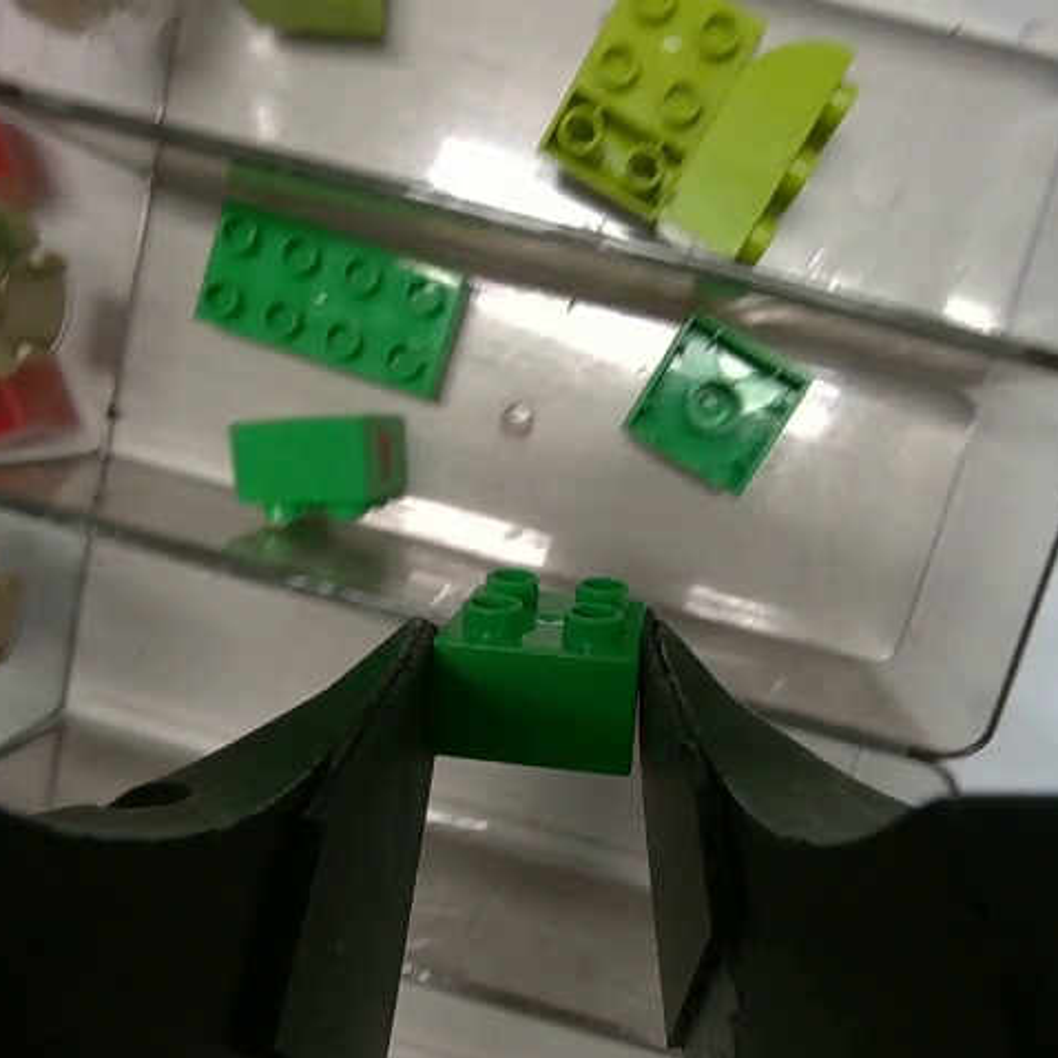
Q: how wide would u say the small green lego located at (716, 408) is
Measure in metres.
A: I'd say 0.032 metres.
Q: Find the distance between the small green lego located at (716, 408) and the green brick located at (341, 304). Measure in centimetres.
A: Looks like 9.5 centimetres.
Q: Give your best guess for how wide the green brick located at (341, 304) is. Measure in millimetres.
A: Roughly 31 millimetres.
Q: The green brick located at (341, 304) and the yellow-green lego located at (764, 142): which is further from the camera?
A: The more distant is the green brick.
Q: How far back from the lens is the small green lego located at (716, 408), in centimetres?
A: I'd estimate 20.0 centimetres.
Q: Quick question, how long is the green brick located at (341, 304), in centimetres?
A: Probably 6.5 centimetres.
